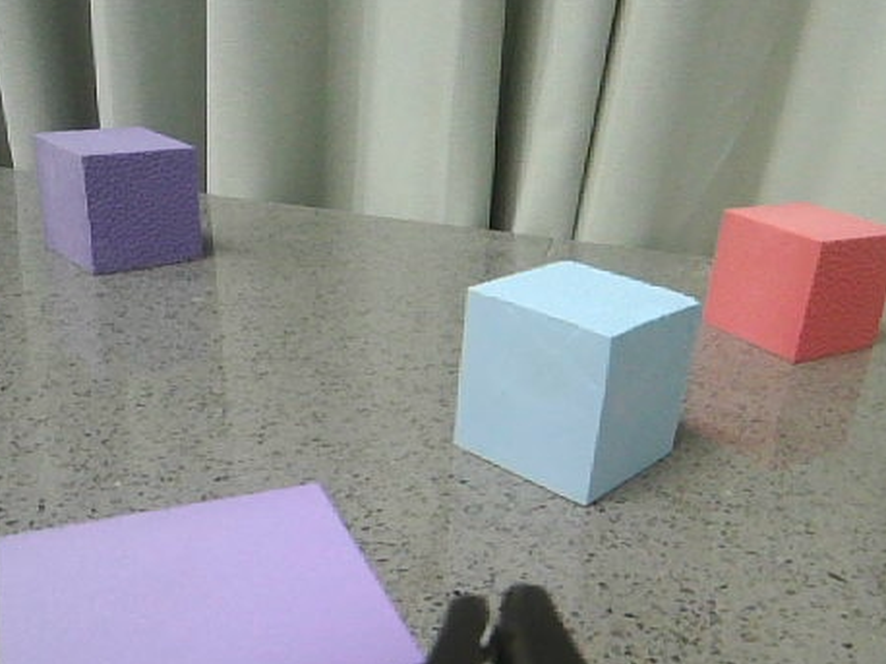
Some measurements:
Prompt: To reach the blue block @ column 575, row 349 starting at the purple cube @ column 120, row 188, which would be the wrong way to move in the image, right or left?
Response: Left.

Prompt: From the camera's view, can you rule out the purple cube @ column 120, row 188 being to the right of the blue block @ column 575, row 349?
Response: Yes.

